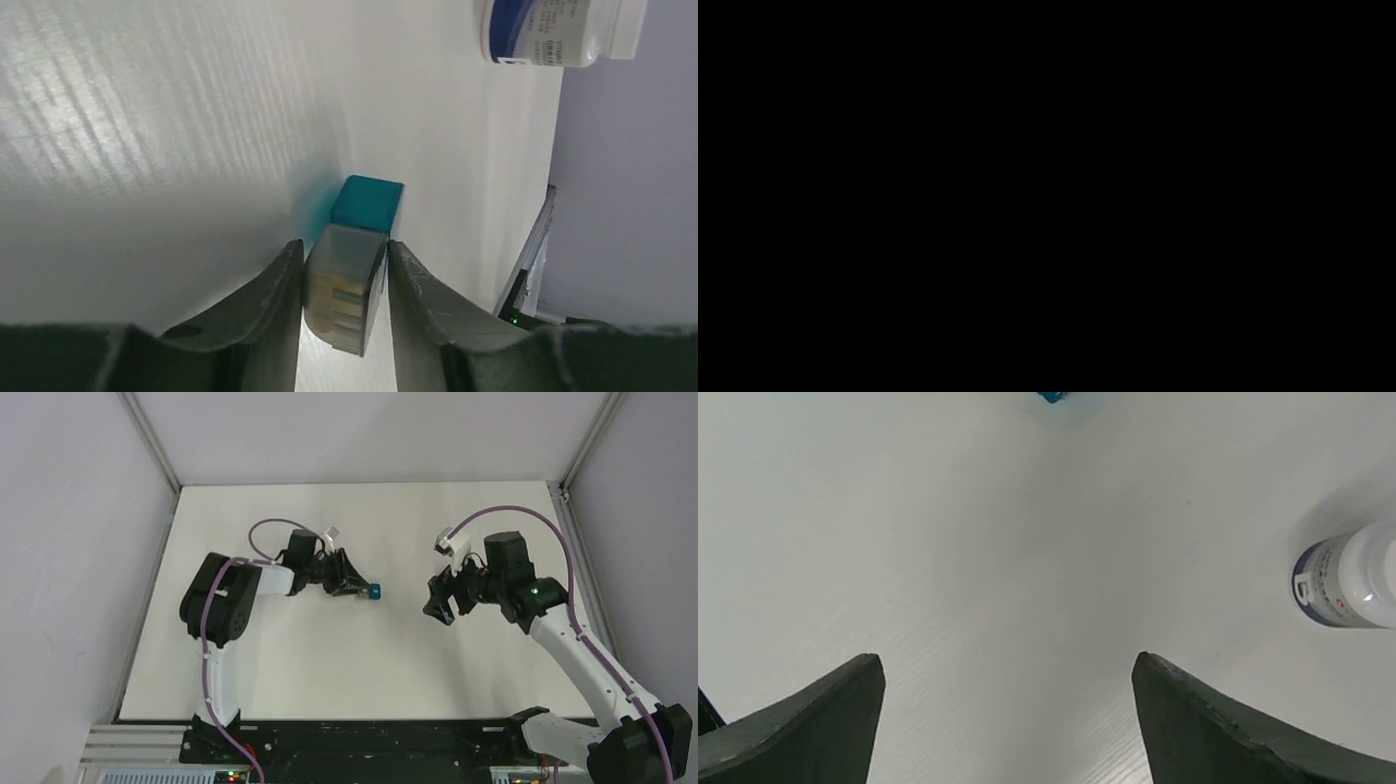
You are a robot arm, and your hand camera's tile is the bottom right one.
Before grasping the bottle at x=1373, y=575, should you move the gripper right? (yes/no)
Yes
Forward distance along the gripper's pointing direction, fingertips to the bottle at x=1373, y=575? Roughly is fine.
About 71 millimetres
